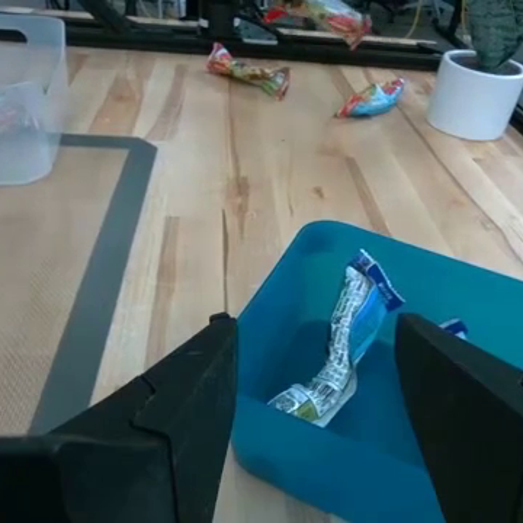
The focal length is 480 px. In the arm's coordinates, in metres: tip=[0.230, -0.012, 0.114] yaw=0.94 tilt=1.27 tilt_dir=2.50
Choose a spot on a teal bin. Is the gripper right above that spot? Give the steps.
Teal bin: pixel (347, 465)
Spot straight below the gripper: below the image
Gap right in the image: about 0.019 m
Gap up in the image: about 0.016 m
Image right, in the arm's axes = (cos(yaw), sin(yaw)) = (cos(0.94), sin(0.94)) = (0.590, 0.808)
Image up, in the arm's axes = (-sin(yaw), cos(yaw)) = (-0.808, 0.590)
Move = gap right * image right + gap up * image up = 0.019 * (0.590, 0.808) + 0.016 * (-0.808, 0.590) = (-0.002, 0.025) m
Goal = tip + move = (0.230, -0.012) + (-0.002, 0.025) = (0.228, 0.013) m
Distance to move = sqrt((-0.002)^2 + 0.025^2) = 0.025 m
Lined up (within 0.02 m)? 0.025 >= 0.02, so no
